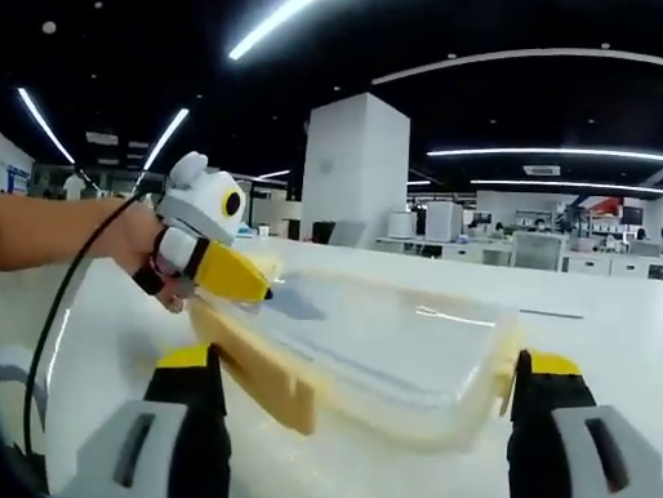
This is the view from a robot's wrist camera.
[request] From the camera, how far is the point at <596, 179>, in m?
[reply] The point at <596, 179> is at a depth of 3.647 m.
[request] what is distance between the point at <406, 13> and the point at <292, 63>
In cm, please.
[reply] The Euclidean distance from the point at <406, 13> to the point at <292, 63> measures 145.7 cm.
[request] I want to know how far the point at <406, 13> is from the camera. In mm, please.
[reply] The point at <406, 13> lies at roughly 1648 mm from the camera.
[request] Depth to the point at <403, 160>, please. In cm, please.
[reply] The point at <403, 160> has a depth from the camera of 357.3 cm.
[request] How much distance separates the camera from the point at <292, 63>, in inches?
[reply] The z-distance from the camera to the point at <292, 63> is 102.2 in.
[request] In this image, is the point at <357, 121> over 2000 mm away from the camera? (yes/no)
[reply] Yes
